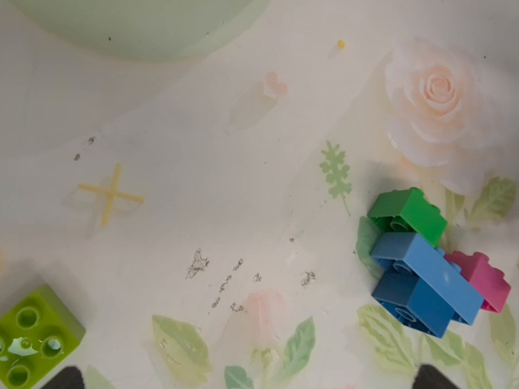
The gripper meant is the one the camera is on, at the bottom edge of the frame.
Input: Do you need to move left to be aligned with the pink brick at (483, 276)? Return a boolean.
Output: False
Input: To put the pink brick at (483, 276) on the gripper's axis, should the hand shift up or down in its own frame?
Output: Down
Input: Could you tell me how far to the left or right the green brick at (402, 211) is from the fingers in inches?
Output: Right by 3.7 in
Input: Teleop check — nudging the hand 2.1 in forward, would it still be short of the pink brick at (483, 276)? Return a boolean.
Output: True
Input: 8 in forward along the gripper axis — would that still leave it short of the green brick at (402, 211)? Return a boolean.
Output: False
